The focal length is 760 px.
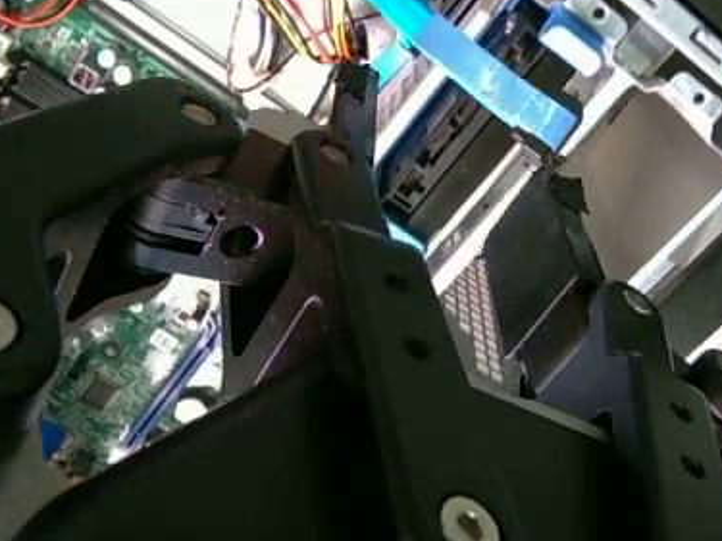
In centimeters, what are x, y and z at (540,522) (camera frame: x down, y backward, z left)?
(2.5, -7.7, -1.8)

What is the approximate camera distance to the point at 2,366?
0.211 ft

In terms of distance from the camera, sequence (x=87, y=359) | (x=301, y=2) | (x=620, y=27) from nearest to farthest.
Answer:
(x=620, y=27), (x=301, y=2), (x=87, y=359)

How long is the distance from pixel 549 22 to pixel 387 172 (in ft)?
0.204

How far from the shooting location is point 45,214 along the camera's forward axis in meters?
0.079

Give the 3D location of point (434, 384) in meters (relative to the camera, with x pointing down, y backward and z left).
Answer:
(0.011, -0.078, -0.008)

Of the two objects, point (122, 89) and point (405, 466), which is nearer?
point (405, 466)

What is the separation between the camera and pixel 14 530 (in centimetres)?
6.4

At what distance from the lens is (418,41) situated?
0.499ft

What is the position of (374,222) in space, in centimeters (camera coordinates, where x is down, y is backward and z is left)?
(-0.7, -10.3, -0.2)

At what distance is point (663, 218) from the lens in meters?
0.223

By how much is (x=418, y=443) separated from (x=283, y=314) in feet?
0.117

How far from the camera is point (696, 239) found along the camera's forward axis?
0.666 ft

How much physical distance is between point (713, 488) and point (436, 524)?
0.040 metres

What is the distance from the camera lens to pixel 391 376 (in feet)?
0.249

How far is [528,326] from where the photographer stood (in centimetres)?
13.0

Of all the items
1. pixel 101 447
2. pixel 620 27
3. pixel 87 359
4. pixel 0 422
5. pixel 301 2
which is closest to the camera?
pixel 0 422

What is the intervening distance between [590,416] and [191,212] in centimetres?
6.0

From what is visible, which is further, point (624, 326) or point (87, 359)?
point (87, 359)

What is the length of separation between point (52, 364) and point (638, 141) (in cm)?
27.2

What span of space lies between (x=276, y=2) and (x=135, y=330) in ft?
0.716

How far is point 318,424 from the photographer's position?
0.253 ft
